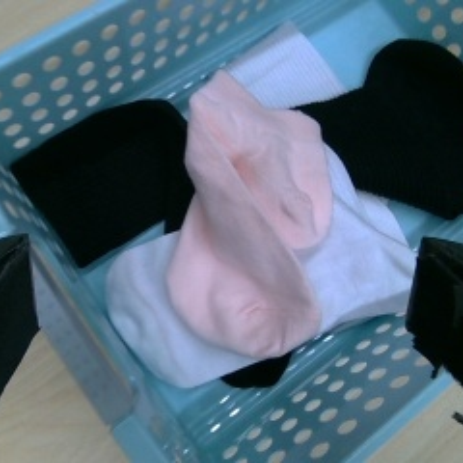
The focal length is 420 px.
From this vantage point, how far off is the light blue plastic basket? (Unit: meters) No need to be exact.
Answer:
0.22 m
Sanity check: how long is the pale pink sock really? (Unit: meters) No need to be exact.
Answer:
0.12 m
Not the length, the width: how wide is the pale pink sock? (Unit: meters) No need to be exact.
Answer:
0.07 m
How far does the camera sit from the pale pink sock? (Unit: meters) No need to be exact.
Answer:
0.20 m
